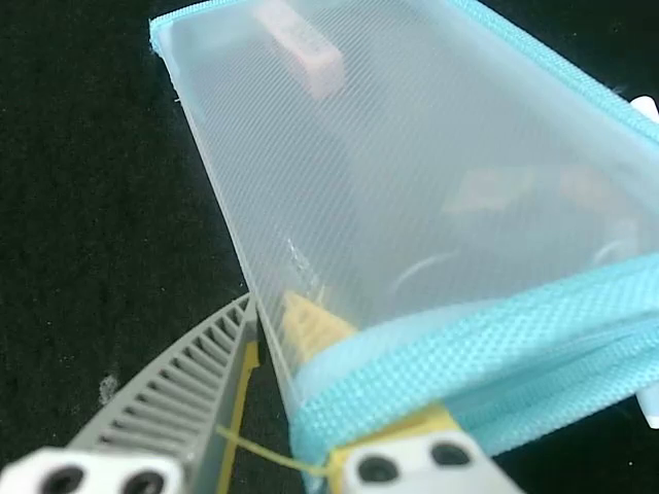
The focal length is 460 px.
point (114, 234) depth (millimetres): 227
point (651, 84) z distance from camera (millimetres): 239
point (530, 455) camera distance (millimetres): 200
